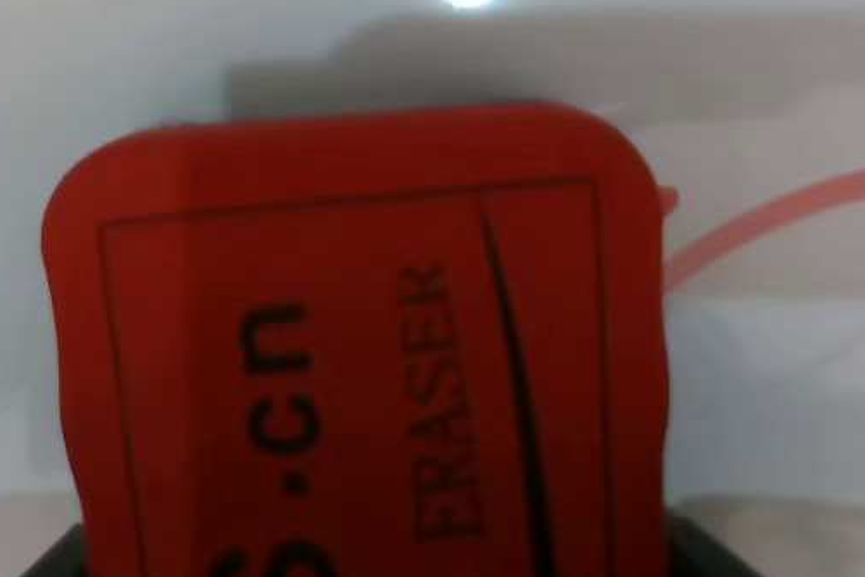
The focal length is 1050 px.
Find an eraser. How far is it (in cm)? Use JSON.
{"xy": [359, 401], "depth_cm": 8.5}
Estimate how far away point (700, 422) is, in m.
0.113
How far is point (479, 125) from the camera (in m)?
0.084
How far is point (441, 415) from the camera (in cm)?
8.5
